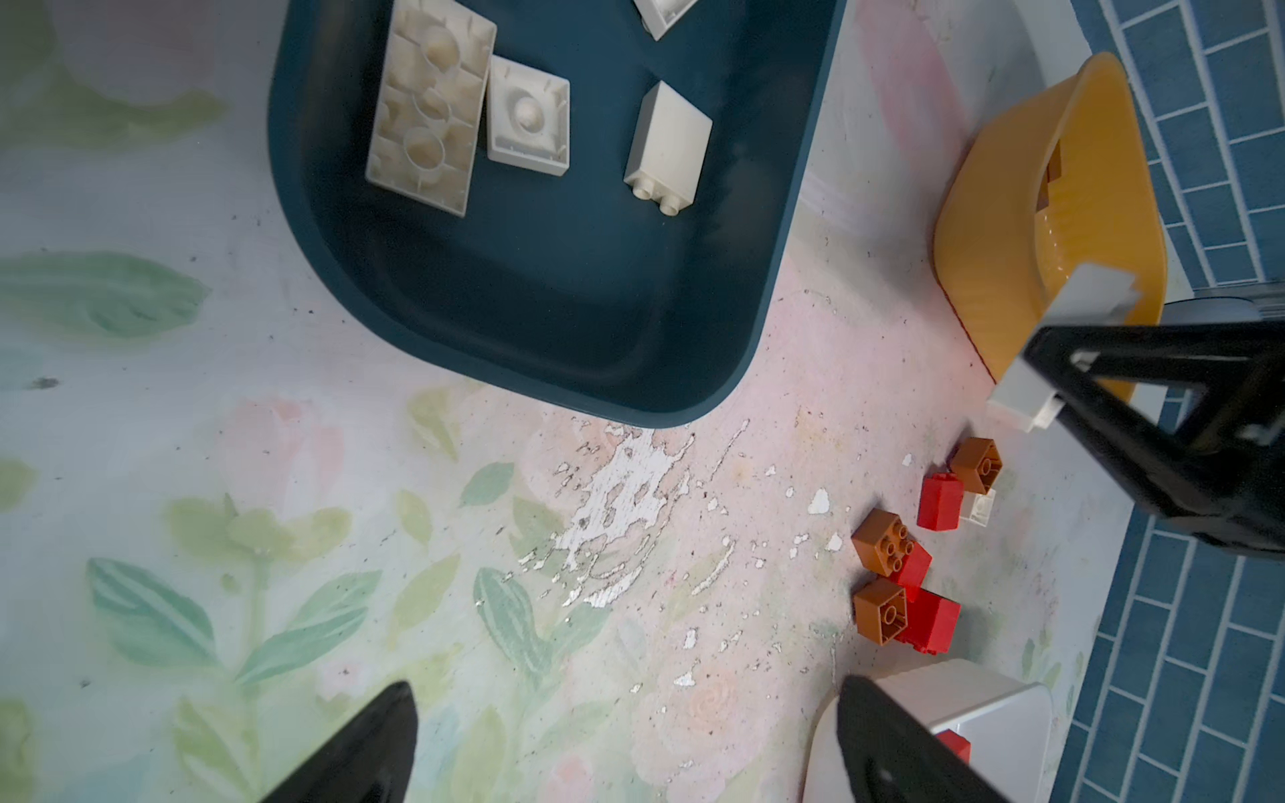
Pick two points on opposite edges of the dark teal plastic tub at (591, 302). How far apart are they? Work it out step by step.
Real size ≈ 17.0 cm
Edge pixels: (285, 213), (792, 213)
Size in the image = 792 - 285 = 507 px
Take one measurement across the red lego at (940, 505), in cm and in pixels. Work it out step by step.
Real size ≈ 4.3 cm
Edge pixels: (937, 530), (945, 473)
Size in the image = √((945 - 937)² + (530 - 473)²) = 58 px
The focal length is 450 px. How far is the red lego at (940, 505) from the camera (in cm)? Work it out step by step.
Distance from the camera = focal length · real size / size in the image = 450 · 4.3 / 58 = 33.4 cm
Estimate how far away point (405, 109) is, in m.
0.156
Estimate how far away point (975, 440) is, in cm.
36.8
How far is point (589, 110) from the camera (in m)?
0.202
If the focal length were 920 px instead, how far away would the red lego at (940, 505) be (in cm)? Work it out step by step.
Distance from the camera = focal length · real size / size in the image = 920 · 4.3 / 58 = 68.2 cm
